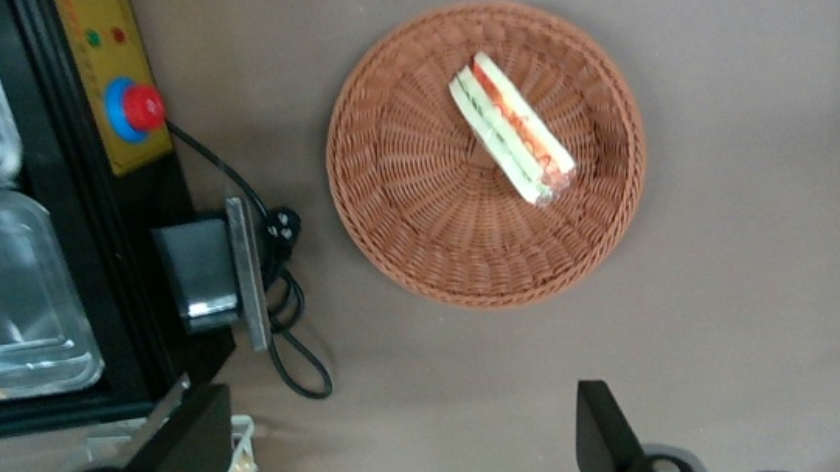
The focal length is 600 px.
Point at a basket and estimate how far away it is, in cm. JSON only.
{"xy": [401, 193], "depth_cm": 60.3}
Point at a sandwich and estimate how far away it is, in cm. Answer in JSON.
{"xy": [511, 128], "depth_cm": 50.5}
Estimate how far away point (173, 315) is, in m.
0.560
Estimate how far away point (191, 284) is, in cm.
57.8
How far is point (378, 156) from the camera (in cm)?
59.3
